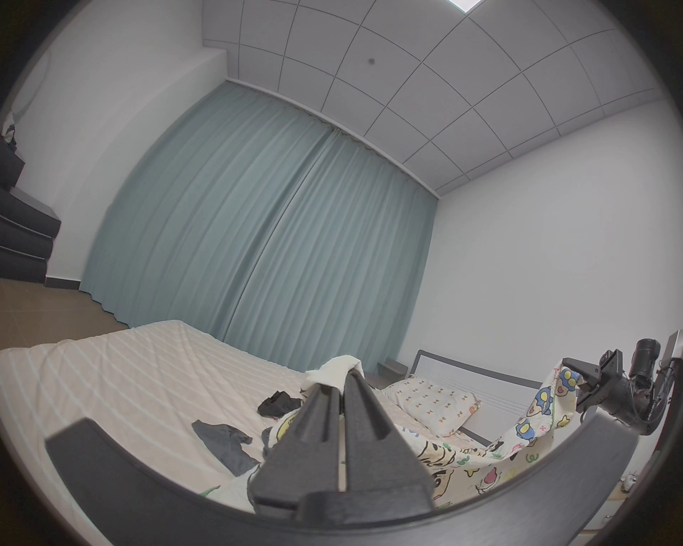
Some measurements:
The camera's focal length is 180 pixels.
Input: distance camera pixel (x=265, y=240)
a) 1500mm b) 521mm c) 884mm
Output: a
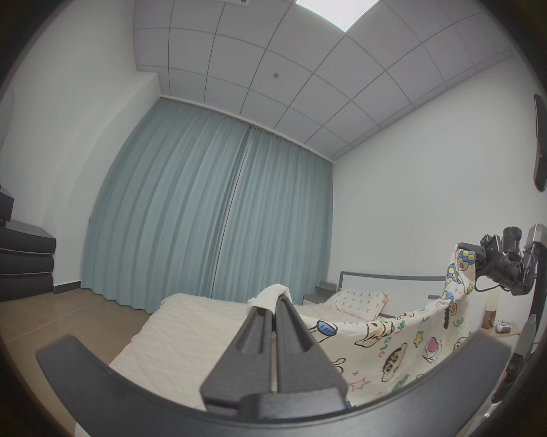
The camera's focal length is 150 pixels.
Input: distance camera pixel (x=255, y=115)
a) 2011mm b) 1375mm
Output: a
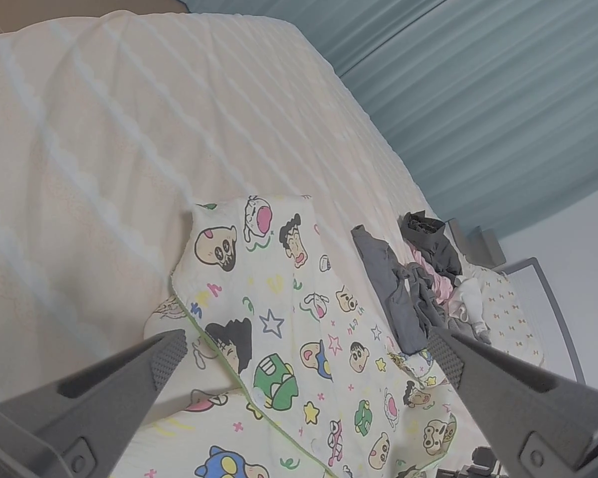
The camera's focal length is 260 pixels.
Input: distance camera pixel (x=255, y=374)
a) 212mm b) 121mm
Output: a
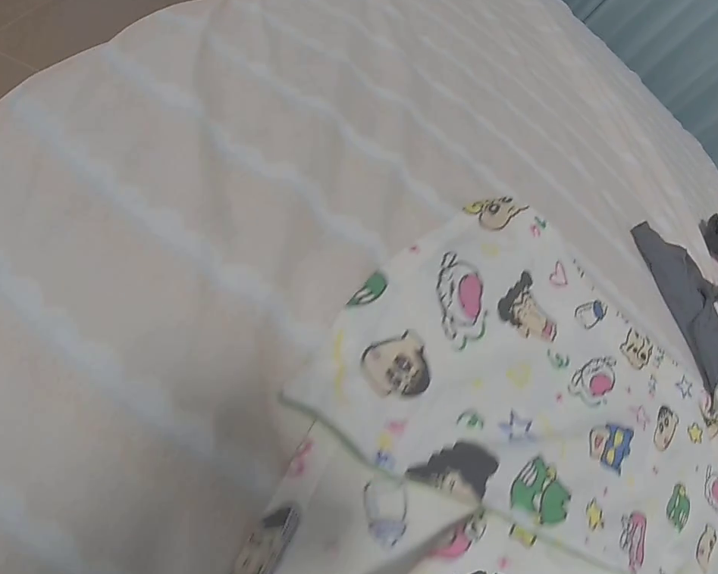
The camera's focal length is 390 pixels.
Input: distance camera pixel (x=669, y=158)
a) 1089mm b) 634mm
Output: b
